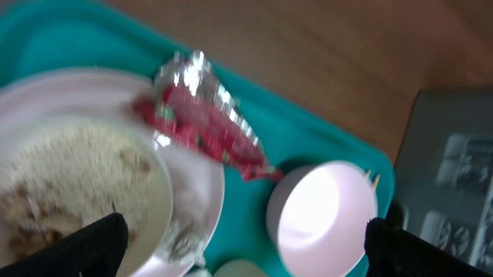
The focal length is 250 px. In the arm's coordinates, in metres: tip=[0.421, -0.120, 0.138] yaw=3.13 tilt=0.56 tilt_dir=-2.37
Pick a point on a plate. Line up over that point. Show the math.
Plate: at (75, 91)
Going straight down, the gripper lands at: (182, 166)
Gap right in the image: about -0.077 m
Gap up in the image: about 0.060 m
Image right, in the arm's axes = (cos(yaw), sin(yaw)) = (cos(3.13), sin(3.13)) = (-1.000, 0.012)
Image up, in the arm's axes = (-sin(yaw), cos(yaw)) = (-0.012, -1.000)
Move = gap right * image right + gap up * image up = -0.077 * (-1.000, 0.012) + 0.060 * (-0.012, -1.000) = (0.076, -0.061) m
New position = tip + move = (0.421, -0.120) + (0.076, -0.061) = (0.497, -0.181) m
Length of the move = sqrt(0.076^2 + (-0.061)^2) = 0.097 m
Lined up already (within 0.02 m)? 0.097 >= 0.02, so no
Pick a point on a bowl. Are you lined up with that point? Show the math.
Bowl: at (322, 201)
Going straight down, the gripper lands at: (182, 166)
Gap right in the image: about 0.156 m
Gap up in the image: about -0.049 m
Image right, in the arm's axes = (cos(yaw), sin(yaw)) = (cos(3.13), sin(3.13)) = (-1.000, 0.012)
Image up, in the arm's axes = (-sin(yaw), cos(yaw)) = (-0.012, -1.000)
Move = gap right * image right + gap up * image up = 0.156 * (-1.000, 0.012) + (-0.049) * (-0.012, -1.000) = (-0.155, 0.051) m
New position = tip + move = (0.421, -0.120) + (-0.155, 0.051) = (0.266, -0.069) m
Length of the move = sqrt((-0.155)^2 + 0.051^2) = 0.163 m
Lined up (within 0.02 m)? 0.163 >= 0.02, so no
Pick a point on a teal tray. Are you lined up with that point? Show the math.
Teal tray: at (60, 34)
Going straight down, the gripper lands at: (182, 166)
Gap right in the image: about -0.086 m
Gap up in the image: about 0.102 m
Image right, in the arm's axes = (cos(yaw), sin(yaw)) = (cos(3.13), sin(3.13)) = (-1.000, 0.012)
Image up, in the arm's axes = (-sin(yaw), cos(yaw)) = (-0.012, -1.000)
Move = gap right * image right + gap up * image up = -0.086 * (-1.000, 0.012) + 0.102 * (-0.012, -1.000) = (0.085, -0.103) m
New position = tip + move = (0.421, -0.120) + (0.085, -0.103) = (0.506, -0.223) m
Length of the move = sqrt(0.085^2 + (-0.103)^2) = 0.134 m
Lined up (within 0.02 m)? 0.134 >= 0.02, so no
